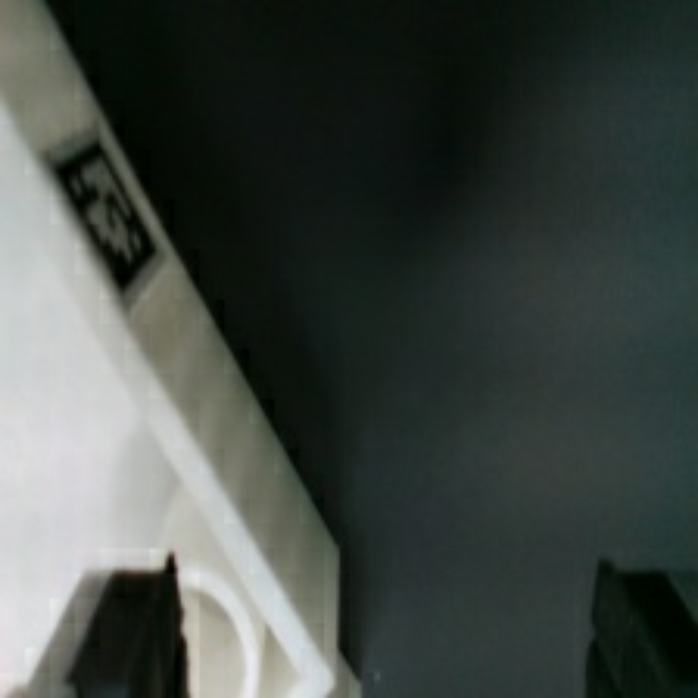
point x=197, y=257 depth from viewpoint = 13.7cm
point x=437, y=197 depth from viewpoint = 13.4cm
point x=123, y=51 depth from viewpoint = 12.6cm
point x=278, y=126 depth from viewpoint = 13.0cm
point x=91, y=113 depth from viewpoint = 12.4cm
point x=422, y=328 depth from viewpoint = 14.2cm
